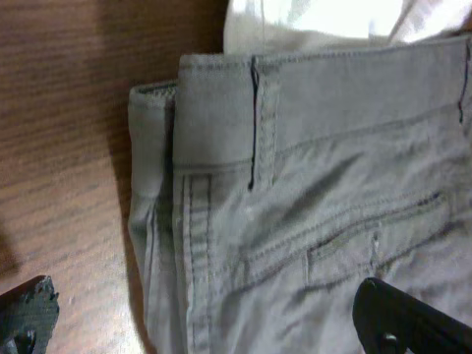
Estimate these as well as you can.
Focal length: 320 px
sideways and up-down TCP shift to the shorts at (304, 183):
Right: 4.5 cm, up: 0.7 cm
the shorts forward offset from the gripper tips along the gripper's axis:
6.0 cm
